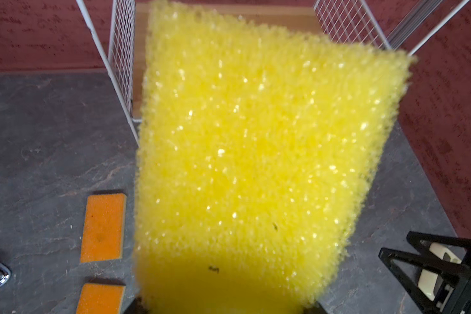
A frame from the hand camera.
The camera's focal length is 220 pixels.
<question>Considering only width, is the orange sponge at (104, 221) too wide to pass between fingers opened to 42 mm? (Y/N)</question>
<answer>Y.</answer>
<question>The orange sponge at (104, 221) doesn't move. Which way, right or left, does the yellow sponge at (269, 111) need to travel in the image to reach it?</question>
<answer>Left.</answer>
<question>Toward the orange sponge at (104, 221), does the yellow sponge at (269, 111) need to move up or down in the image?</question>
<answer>Down.</answer>
